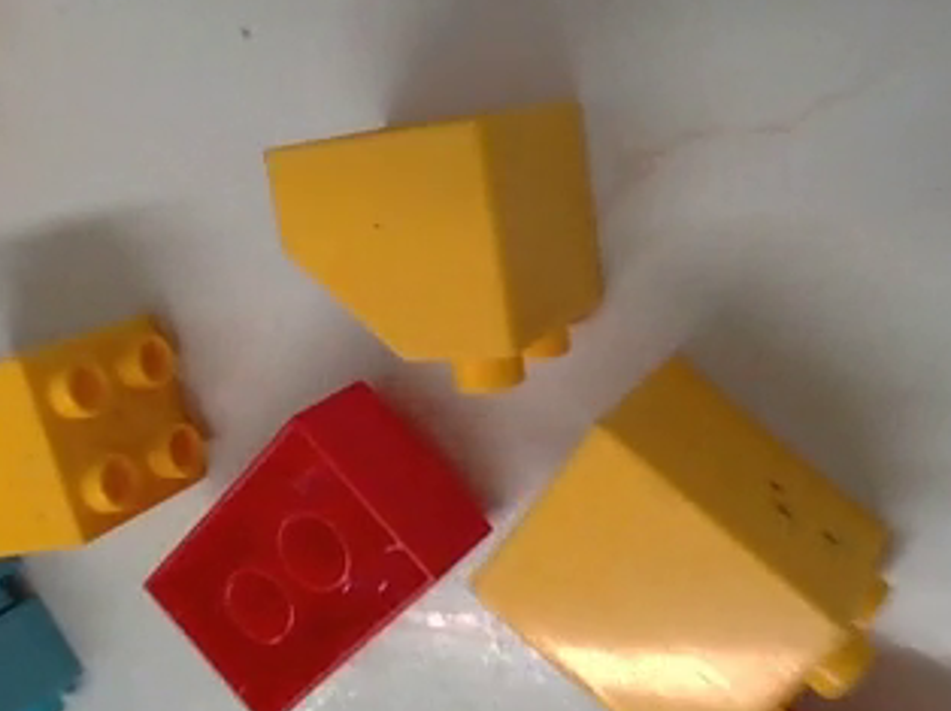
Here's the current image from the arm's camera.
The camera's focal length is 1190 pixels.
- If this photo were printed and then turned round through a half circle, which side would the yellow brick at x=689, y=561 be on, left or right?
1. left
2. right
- 1
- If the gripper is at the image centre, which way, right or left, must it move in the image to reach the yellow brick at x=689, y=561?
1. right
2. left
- 1
